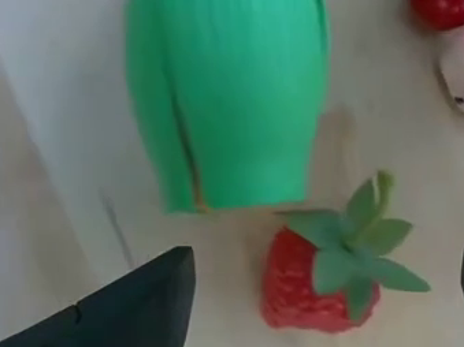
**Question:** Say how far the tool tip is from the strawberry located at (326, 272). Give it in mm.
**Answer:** 5 mm

